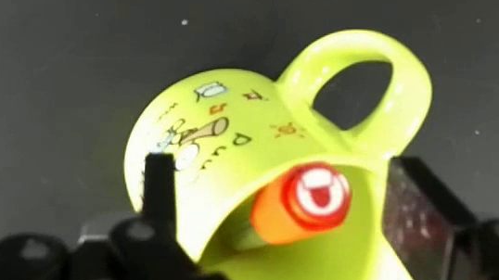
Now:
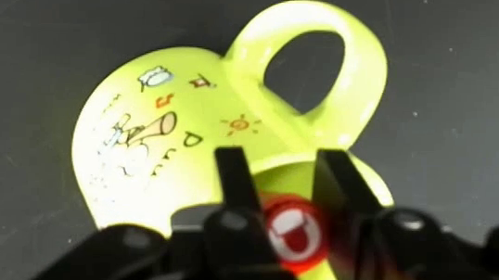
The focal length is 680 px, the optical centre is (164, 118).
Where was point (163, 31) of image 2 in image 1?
[218, 60]
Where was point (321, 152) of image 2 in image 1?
moved
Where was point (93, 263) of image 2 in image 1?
on the gripper
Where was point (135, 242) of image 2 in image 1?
on the gripper
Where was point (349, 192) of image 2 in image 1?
on the gripper
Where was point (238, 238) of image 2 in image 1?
on the gripper
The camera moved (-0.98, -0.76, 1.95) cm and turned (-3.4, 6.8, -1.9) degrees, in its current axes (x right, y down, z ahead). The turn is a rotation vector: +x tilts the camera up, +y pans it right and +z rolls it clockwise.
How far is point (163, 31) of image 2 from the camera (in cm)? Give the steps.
In image 1: (218, 60)
Lens distortion: small
Without the rotation = (218, 60) rotated by (3.4, -6.8, 1.9) degrees = (140, 20)
Parallax in x = 140 − 163 = -23 px
Pixels from centre = 140 − 164 = -24 px
Depth = (focal length × move right − pixels from centre × move ahead) / parallax = (680 × (-0.98) − (-24) × 1.95) / (-23) = (-666.4 − (-46.8)) / (-23) = -619.6 / (-23) = 26.9 cm
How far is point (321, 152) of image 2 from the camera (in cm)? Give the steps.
In image 1: it moved, so can't triangulate
Depth ≈ 16.6 cm
